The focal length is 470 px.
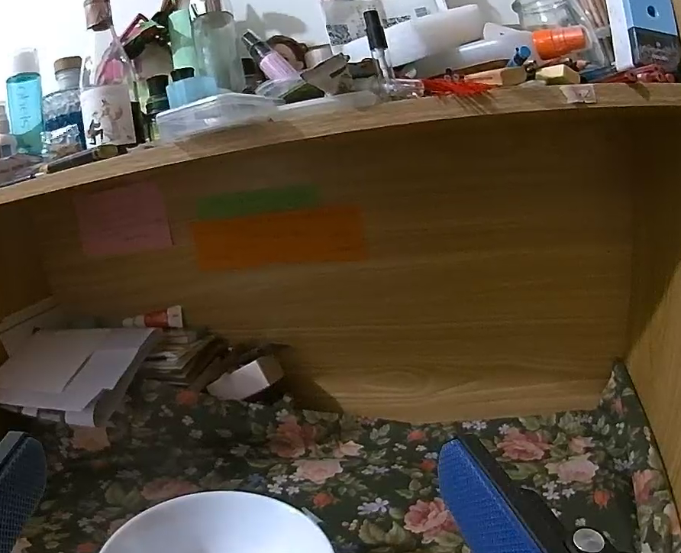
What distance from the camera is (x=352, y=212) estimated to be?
0.515 meters

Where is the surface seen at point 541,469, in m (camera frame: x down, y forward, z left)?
(0.192, 0.433, -0.219)

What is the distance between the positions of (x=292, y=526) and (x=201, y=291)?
0.363 meters

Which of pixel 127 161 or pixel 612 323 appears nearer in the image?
pixel 127 161

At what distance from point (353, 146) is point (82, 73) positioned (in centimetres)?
28.2

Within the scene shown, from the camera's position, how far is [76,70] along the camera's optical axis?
14.39 inches

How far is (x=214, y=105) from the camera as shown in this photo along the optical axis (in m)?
0.272

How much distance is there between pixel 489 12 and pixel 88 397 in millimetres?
585

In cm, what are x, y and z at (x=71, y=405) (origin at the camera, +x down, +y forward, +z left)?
(12.6, 39.2, 25.8)

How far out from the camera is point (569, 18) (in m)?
0.317

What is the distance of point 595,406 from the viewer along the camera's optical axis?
51.0 cm

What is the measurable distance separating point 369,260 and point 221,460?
0.915 feet

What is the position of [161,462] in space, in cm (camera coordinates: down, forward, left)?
(21.5, 48.4, 20.0)

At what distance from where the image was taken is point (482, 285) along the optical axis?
51.0 cm

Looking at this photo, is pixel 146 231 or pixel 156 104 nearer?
pixel 156 104

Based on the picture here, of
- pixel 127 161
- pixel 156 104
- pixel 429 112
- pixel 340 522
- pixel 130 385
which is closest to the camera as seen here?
pixel 429 112

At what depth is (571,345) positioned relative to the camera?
504 millimetres

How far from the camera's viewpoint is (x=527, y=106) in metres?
0.258

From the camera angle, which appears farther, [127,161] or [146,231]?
[146,231]

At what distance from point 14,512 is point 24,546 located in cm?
40.4

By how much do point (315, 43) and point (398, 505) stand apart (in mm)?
484

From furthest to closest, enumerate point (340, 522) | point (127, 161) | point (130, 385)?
point (130, 385) → point (340, 522) → point (127, 161)

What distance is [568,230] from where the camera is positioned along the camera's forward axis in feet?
1.559
